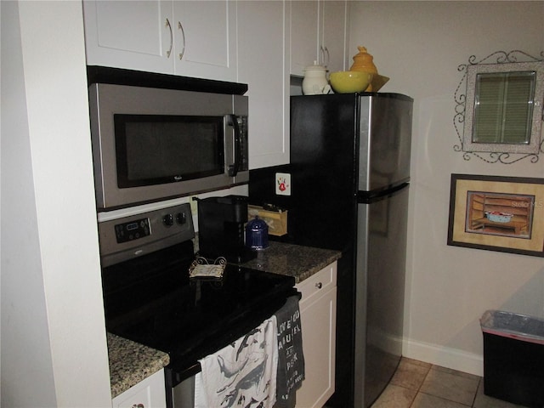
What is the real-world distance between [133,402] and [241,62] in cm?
133

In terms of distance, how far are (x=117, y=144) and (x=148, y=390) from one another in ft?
2.29

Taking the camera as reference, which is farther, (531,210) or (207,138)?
(531,210)

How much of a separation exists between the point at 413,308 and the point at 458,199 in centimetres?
78

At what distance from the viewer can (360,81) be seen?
7.53 feet

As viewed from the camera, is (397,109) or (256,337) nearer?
(256,337)

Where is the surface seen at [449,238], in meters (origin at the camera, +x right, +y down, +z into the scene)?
(1.08, 0.21, 2.79)

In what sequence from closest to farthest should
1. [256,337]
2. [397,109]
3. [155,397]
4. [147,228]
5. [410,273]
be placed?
1. [155,397]
2. [256,337]
3. [147,228]
4. [397,109]
5. [410,273]

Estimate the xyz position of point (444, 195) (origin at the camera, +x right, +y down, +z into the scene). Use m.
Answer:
(1.04, -0.05, 2.77)

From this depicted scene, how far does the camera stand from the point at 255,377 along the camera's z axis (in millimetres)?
1602

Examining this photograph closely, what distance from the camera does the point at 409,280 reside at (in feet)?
9.72

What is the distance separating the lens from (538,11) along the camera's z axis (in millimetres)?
2387

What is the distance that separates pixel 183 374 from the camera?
4.26ft

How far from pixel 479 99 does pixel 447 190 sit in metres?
0.55

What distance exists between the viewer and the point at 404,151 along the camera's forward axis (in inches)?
102

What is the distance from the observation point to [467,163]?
2668mm

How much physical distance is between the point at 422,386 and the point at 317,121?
1690mm

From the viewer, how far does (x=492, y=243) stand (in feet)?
8.73

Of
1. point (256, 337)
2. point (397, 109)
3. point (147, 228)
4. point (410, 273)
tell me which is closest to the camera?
point (256, 337)

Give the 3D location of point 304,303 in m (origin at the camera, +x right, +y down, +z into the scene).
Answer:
(0.14, 0.44, 2.02)

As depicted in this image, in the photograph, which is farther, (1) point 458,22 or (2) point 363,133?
(1) point 458,22

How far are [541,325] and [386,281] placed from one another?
2.98 feet

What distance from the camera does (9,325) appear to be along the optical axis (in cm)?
101
